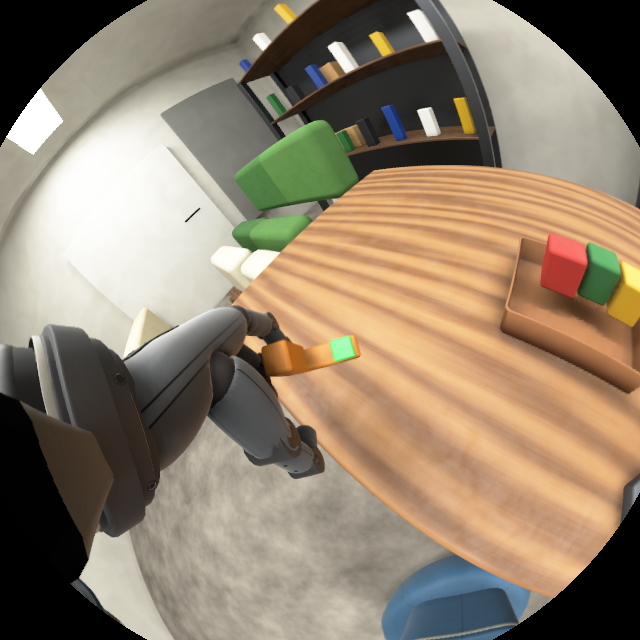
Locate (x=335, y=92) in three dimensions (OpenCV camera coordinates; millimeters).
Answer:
(143, -2099, 1233)

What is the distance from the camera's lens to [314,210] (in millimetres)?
2946

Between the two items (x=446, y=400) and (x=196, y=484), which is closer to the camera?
(x=446, y=400)

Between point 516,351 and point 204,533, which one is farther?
point 204,533

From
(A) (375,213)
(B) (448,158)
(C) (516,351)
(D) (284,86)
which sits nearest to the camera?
(C) (516,351)

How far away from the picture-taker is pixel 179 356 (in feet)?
0.20

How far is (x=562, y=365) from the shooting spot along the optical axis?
0.13 meters

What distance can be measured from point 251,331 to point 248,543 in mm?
1445

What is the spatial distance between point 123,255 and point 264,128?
7.810 feet

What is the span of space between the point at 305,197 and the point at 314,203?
224.5 centimetres

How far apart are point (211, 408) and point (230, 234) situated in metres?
2.82

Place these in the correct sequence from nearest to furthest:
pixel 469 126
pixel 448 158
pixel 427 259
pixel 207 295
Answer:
pixel 427 259
pixel 469 126
pixel 448 158
pixel 207 295

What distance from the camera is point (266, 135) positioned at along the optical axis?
2142 millimetres

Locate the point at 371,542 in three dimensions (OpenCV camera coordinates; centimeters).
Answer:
(21.9, 94.6, 56.7)

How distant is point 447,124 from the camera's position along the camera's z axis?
98.0 centimetres

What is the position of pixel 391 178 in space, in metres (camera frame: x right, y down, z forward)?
(0.234, -0.464, 0.588)

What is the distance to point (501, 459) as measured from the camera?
4.98 inches

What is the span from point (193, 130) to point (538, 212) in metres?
3.10

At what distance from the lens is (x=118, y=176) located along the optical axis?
1.32 metres

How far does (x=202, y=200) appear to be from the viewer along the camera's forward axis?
2.06m

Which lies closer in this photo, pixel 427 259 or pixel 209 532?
pixel 427 259

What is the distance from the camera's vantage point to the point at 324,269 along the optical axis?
0.44 meters

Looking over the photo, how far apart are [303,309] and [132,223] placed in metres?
2.60
